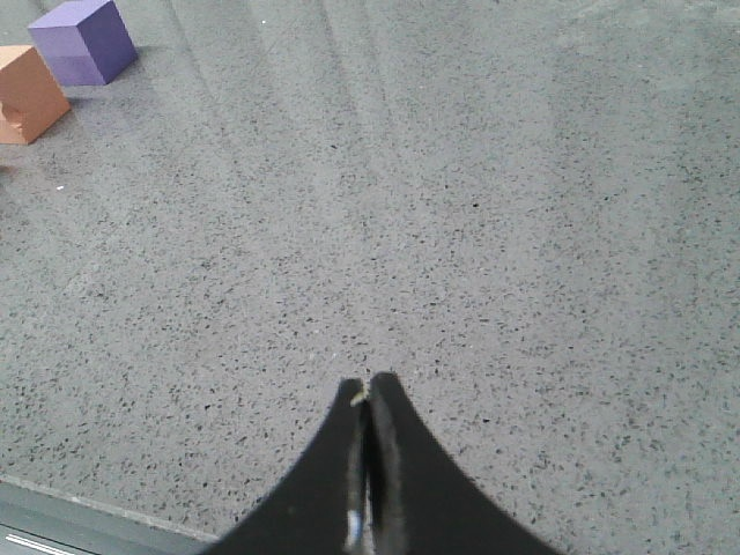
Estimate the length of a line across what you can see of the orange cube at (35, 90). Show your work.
True span ≈ 7.6 cm
Edge pixels: (35, 49), (35, 139)
Apparent span = 139 - 49 = 90 px
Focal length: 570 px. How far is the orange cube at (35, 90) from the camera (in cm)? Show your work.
Distance from the camera = focal length × true span / apparent span = 570 × 7.6 / 90 = 48.1 cm
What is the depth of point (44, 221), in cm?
41.1
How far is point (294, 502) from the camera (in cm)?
7.1
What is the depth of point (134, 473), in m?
0.26
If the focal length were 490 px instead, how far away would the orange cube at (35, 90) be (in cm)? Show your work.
Distance from the camera = focal length × true span / apparent span = 490 × 7.6 / 90 = 41.4 cm
